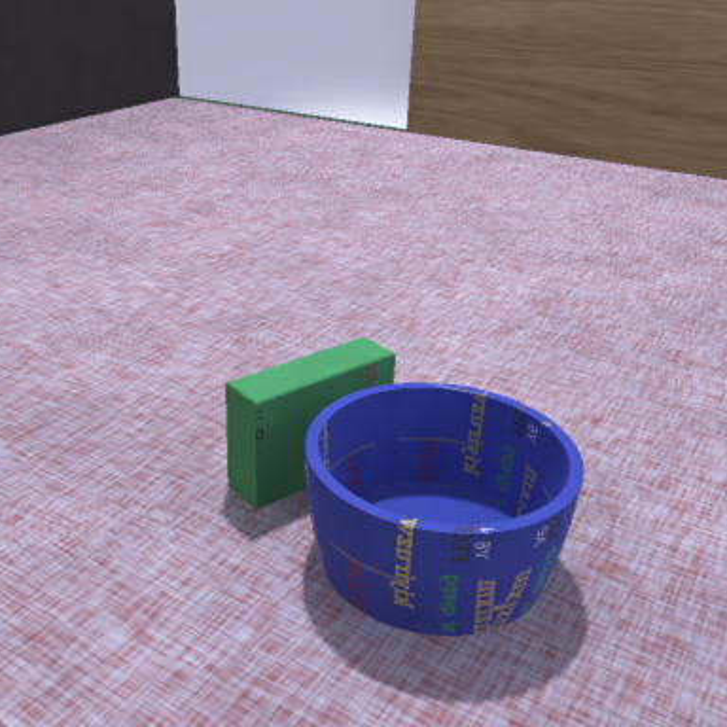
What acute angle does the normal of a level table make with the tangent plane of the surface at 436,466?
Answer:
10 degrees.
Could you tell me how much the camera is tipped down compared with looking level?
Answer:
27 degrees.
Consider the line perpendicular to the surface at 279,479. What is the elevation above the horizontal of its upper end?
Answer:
0 degrees.
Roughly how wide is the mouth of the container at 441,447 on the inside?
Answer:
9.2 cm.
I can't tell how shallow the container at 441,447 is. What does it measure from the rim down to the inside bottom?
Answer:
4.4 cm.
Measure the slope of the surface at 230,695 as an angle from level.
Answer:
0 degrees.
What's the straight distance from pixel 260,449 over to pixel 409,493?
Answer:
6.8 cm.
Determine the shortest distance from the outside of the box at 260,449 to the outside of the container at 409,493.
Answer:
1.3 cm.
